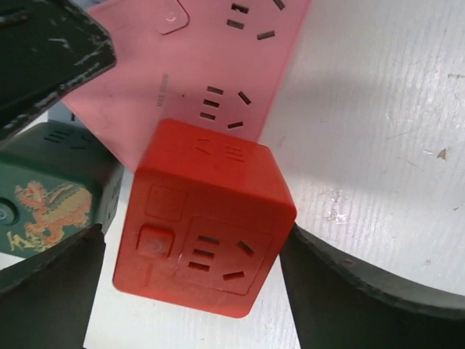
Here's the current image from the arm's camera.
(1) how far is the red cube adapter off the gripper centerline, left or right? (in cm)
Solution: right: 0.5 cm
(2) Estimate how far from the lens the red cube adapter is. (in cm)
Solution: around 11.3 cm
